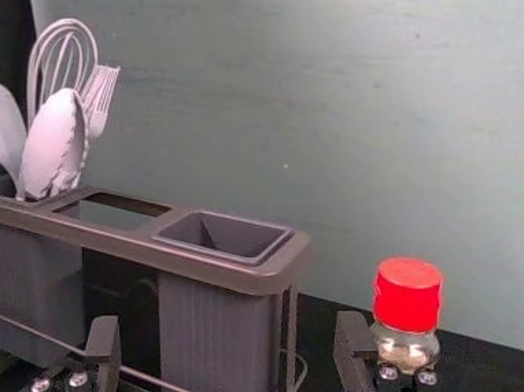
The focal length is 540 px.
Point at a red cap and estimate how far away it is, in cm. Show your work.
Location: (408, 283)
Opposite edges: (403, 330), (411, 258)
Apparent size = √((411 − 403)² + (330 − 258)²) = 72 px
Real size ≈ 3.5 cm
Depth = focal length × real size / apparent size = 540 × 3.5 / 72 = 26.2 cm
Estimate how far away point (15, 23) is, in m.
0.953
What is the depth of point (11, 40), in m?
0.957
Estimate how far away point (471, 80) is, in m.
0.694
